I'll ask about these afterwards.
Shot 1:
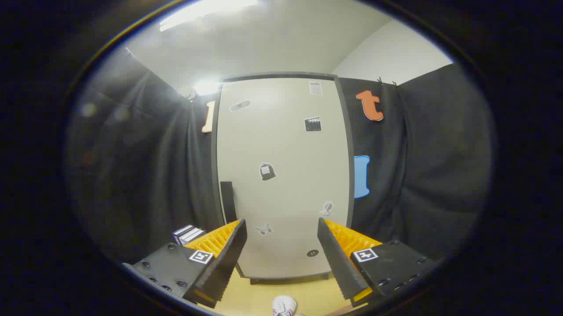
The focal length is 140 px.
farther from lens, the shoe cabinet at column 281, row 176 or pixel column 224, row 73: pixel column 224, row 73
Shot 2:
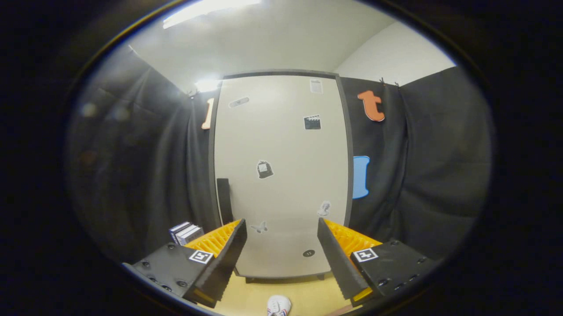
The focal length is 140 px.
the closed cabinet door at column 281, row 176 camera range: 34 cm
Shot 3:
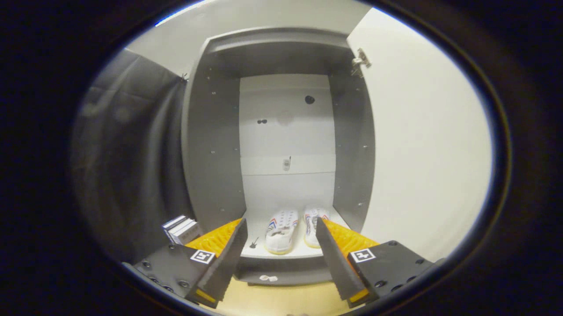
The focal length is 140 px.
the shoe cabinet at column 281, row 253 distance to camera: 26 cm
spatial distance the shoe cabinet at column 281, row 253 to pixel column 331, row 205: 33 cm
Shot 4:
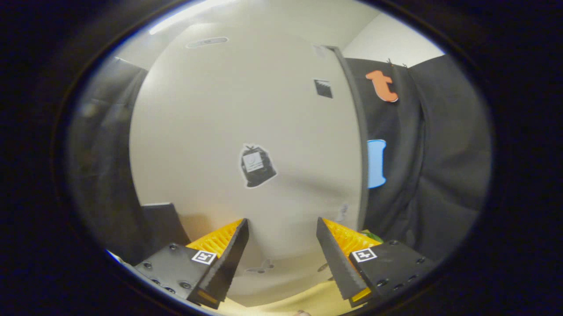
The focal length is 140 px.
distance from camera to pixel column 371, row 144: 65 cm
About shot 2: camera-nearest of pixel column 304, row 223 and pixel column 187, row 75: pixel column 304, row 223
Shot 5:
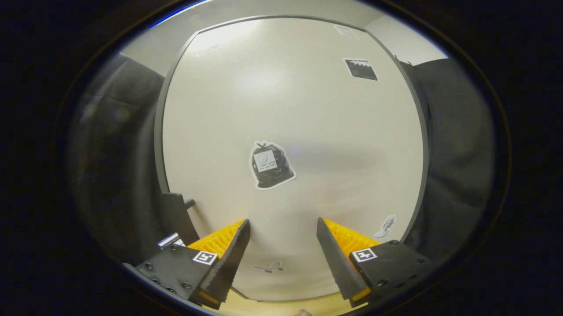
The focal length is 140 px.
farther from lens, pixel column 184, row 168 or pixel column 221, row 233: pixel column 184, row 168
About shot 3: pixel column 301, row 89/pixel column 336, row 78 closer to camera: pixel column 336, row 78
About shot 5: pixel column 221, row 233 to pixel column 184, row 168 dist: 10 cm
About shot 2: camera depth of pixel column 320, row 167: 34 cm
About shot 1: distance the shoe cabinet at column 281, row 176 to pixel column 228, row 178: 13 cm
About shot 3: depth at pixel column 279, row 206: 53 cm
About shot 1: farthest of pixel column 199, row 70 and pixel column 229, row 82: pixel column 199, row 70
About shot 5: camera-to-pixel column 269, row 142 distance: 14 cm
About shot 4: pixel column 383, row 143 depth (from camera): 63 cm
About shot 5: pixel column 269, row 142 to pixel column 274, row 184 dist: 5 cm
